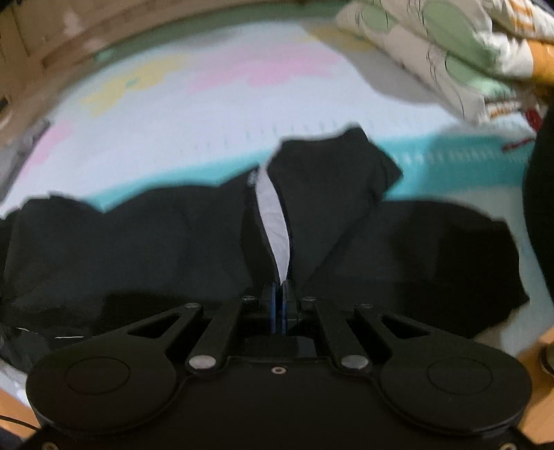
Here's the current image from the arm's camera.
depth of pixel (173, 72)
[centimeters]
50.7
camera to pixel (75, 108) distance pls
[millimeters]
523
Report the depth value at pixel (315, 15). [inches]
28.0
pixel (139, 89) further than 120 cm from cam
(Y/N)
N
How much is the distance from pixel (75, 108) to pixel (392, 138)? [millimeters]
822
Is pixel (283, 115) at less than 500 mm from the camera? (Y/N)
Y
